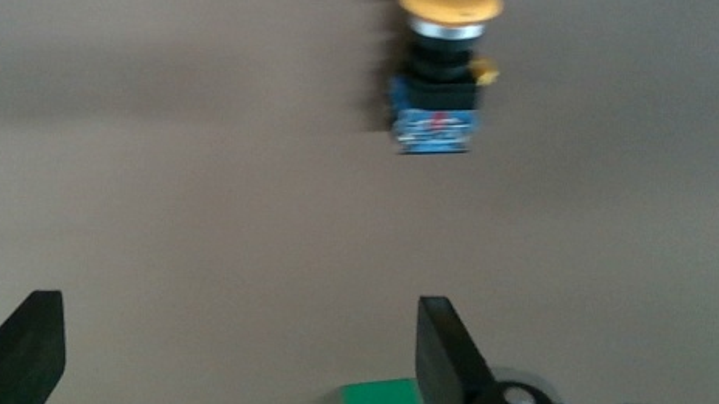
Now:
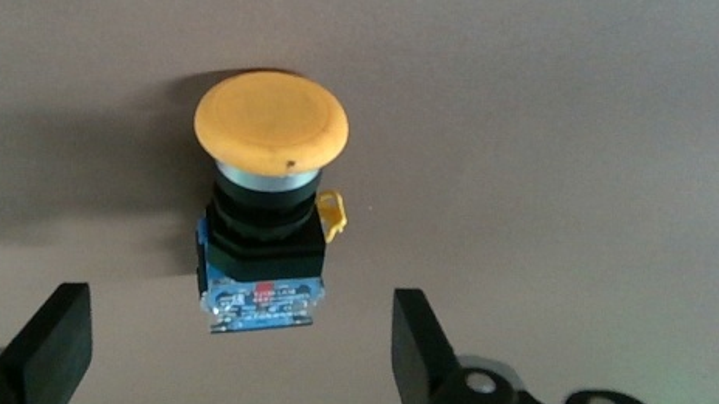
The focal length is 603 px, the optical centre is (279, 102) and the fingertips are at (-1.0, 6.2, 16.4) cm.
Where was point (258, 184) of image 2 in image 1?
[440, 34]
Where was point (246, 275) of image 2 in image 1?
[428, 104]
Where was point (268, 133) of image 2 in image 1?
[448, 1]
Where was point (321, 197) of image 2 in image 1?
[477, 61]
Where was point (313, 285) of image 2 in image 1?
[472, 117]
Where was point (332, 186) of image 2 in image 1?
[487, 52]
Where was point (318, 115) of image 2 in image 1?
out of view
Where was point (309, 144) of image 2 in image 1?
[478, 6]
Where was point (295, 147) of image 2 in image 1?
[468, 7]
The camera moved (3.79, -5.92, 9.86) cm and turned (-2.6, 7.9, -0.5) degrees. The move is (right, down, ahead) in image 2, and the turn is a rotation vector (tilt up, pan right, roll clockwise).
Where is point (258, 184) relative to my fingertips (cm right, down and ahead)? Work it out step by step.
Match in image 1: (440, 34)
Lens distortion: small
Without the rotation = (440, 34) rotated by (2.6, -7.9, 0.5) degrees = (355, 9)
Parallax in y = 9 - 184 = -175 px
Pixels from centre = 9 - 102 = -93 px
Depth = (focal length · move down - pixels from centre · move ahead) / parallax = (603 · (-5.92) - (-93) · 9.86) / (-175) = (-3569.76 - (-916.98)) / (-175) = -2652.78 / (-175) = 15.2 cm
Right of the camera = (x - centre x) · depth / focal length = (258 - 279) · 15.2 / 603 = -0.5 cm
Down from the camera = (y - centre y) · depth / focal length = (184 - 102) · 15.2 / 603 = 2.1 cm
From the fingertips = (right, down, depth) - fingertips = (-0.5, 2.1, 15.2) - (-1.0, 6.2, 16.4) = (0.5, -4.1, -1.2) cm
Between the fingers? no
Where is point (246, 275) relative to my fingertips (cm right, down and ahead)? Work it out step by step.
Match in image 1: (428, 104)
Lens distortion: small
Without the rotation = (428, 104) rotated by (2.6, -7.9, 0.5) degrees = (342, 78)
Parallax in y = 78 - 275 = -197 px
Pixels from centre = 78 - 102 = -24 px
Depth = (focal length · move down - pixels from centre · move ahead) / parallax = (603 · (-5.92) - (-24) · 9.86) / (-197) = (-3569.76 - (-236.64)) / (-197) = -3333.12 / (-197) = 16.9 cm
Right of the camera = (x - centre x) · depth / focal length = (246 - 279) · 16.9 / 603 = -0.9 cm
Down from the camera = (y - centre y) · depth / focal length = (275 - 102) · 16.9 / 603 = 4.8 cm
From the fingertips = (right, down, depth) - fingertips = (-0.9, 4.8, 16.9) - (-1.0, 6.2, 16.4) = (0.1, -1.4, 0.5) cm
Between the fingers? maybe
